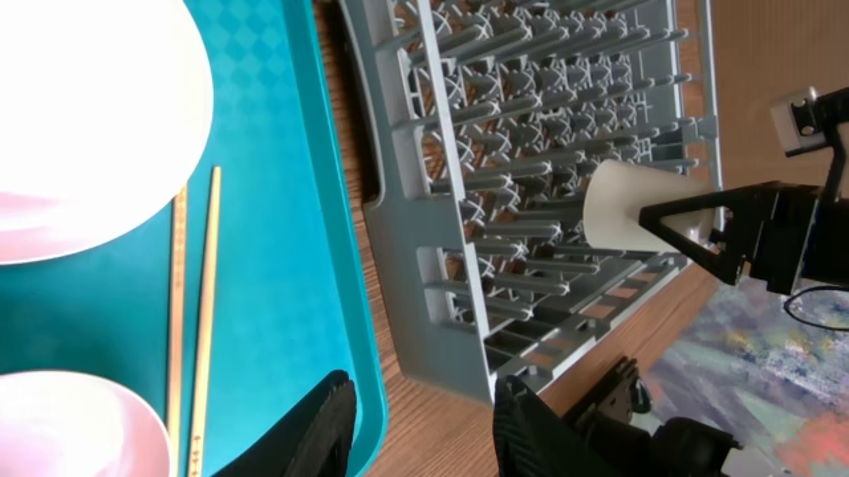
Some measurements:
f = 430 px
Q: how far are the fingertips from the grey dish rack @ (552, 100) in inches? Roughly 16.8 inches
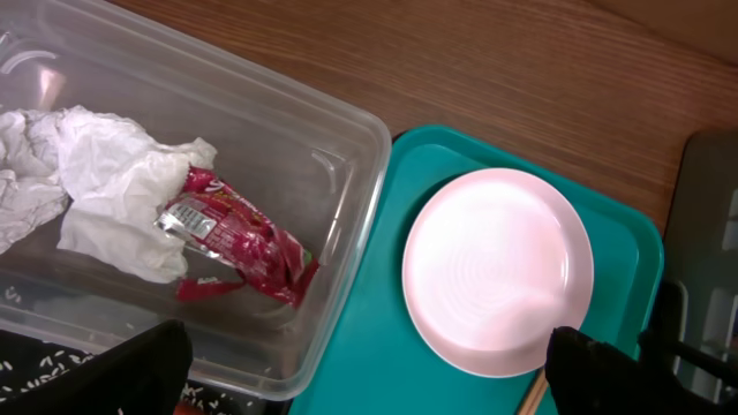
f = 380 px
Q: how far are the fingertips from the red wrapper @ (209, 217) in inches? Roughly 7.5 inches
